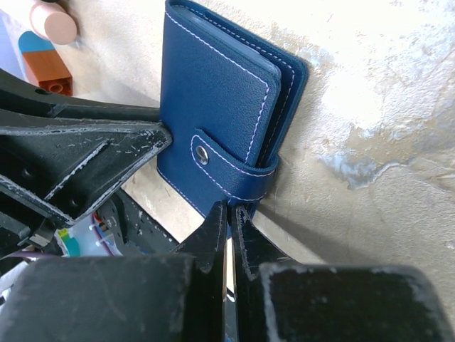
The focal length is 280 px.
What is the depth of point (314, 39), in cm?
9.7
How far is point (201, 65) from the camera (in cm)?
11.7
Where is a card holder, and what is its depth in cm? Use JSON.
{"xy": [228, 110], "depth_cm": 11.4}
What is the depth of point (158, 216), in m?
0.262
